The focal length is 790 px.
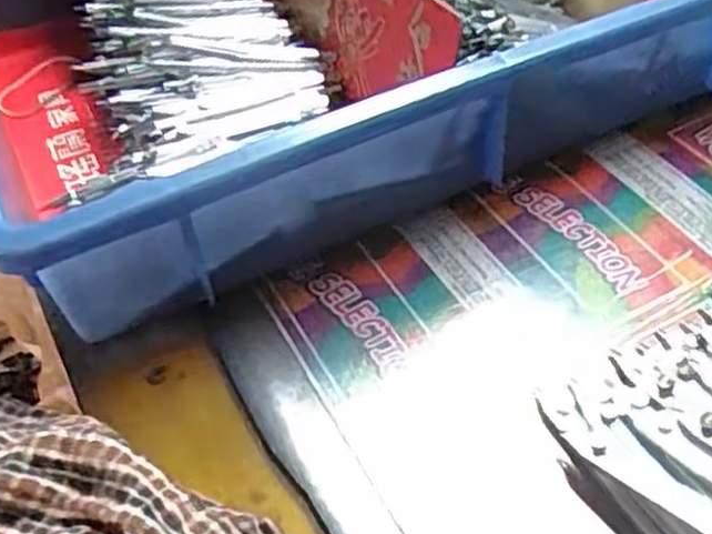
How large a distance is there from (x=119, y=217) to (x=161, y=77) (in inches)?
6.32

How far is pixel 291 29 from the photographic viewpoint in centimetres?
48.1

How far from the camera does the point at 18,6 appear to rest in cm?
49.0

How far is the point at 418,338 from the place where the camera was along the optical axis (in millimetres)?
343

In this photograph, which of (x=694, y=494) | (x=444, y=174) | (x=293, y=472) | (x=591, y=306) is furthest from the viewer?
(x=444, y=174)

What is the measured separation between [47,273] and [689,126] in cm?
32.8

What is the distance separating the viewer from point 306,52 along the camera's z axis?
1.481ft

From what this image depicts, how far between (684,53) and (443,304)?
0.599ft

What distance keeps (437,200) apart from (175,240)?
13.8 cm

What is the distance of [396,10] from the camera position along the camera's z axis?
1.317ft

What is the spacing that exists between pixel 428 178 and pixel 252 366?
0.12 metres

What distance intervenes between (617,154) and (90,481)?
0.30 metres

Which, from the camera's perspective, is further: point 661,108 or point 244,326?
point 661,108

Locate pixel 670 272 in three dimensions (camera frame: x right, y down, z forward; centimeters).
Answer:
(14.3, 0.3, 35.4)

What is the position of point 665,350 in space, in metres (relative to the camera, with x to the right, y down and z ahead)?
(0.126, 0.034, 0.317)

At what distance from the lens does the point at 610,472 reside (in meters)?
0.27

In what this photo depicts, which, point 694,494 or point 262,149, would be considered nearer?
point 694,494

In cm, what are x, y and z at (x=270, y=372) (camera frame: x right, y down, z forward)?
(-3.5, 4.4, 33.0)

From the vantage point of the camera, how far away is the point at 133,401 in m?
0.33

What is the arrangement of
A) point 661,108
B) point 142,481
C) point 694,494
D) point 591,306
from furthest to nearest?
point 661,108 → point 591,306 → point 694,494 → point 142,481

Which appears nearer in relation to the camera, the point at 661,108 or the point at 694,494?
the point at 694,494

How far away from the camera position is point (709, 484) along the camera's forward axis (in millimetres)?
260

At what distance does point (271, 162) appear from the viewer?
310 mm
